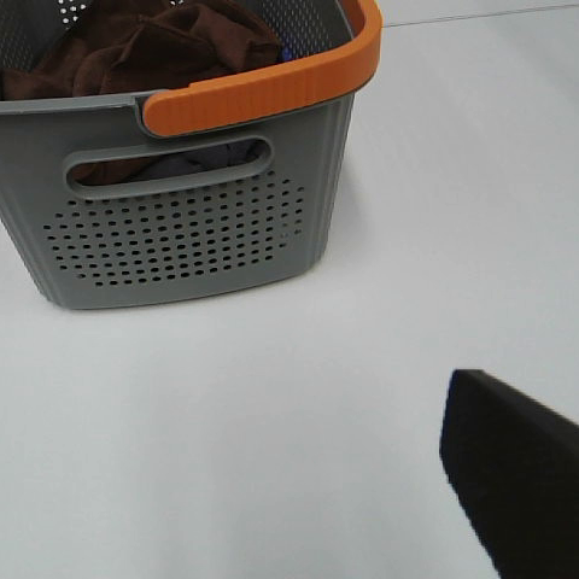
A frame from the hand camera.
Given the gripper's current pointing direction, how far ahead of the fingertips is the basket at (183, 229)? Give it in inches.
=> ~10.5 inches
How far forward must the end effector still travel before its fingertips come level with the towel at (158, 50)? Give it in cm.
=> ~40.5 centimeters
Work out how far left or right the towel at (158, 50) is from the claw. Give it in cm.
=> left by 3.1 centimeters
